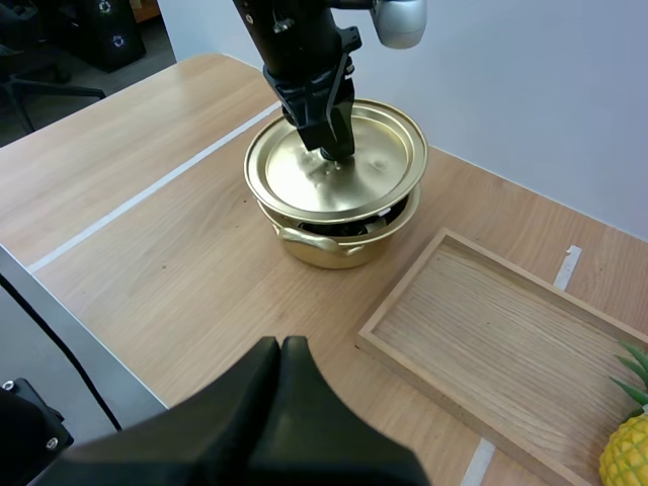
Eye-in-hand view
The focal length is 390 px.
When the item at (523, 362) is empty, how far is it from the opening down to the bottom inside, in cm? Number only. 1.5
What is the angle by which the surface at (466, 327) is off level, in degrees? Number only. 0
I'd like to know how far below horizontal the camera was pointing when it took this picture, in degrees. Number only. 51
